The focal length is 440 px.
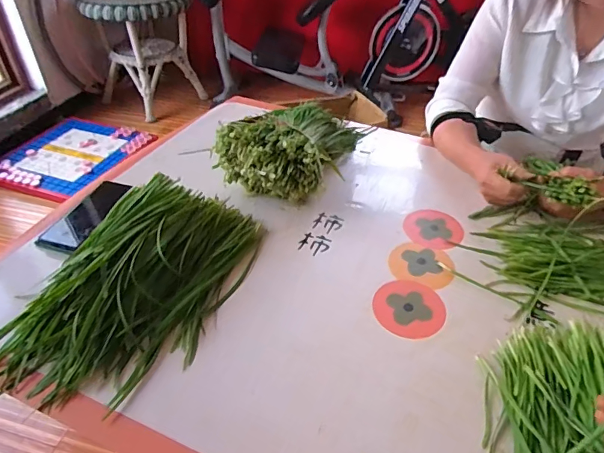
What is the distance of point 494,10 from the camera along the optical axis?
0.875 metres

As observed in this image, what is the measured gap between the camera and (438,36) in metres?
2.421

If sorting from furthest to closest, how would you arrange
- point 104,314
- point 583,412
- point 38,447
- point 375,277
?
point 38,447, point 375,277, point 104,314, point 583,412

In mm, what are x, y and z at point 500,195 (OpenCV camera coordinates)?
(316, -48, 703)

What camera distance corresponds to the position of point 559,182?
0.687 meters

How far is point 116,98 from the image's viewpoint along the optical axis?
2.467m

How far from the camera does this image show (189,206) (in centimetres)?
65.6

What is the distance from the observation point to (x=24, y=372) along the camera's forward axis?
19.37 inches

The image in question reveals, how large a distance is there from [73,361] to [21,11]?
7.550 feet

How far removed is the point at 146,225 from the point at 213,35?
211.6 cm

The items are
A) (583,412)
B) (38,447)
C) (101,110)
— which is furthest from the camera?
(101,110)

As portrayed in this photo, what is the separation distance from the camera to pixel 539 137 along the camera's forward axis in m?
0.918

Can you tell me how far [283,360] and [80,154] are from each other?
6.237ft

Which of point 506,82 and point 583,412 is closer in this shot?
point 583,412

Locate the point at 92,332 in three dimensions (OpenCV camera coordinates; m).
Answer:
(-0.240, 0.122, 0.500)

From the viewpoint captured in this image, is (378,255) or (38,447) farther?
(38,447)

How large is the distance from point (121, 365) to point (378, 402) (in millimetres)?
298

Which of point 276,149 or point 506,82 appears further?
point 506,82

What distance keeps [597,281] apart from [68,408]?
0.691m

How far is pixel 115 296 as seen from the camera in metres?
0.527

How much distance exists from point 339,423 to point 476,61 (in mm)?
760

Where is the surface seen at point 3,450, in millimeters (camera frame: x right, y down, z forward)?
(-768, 578, 1111)

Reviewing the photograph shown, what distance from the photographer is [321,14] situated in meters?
2.405
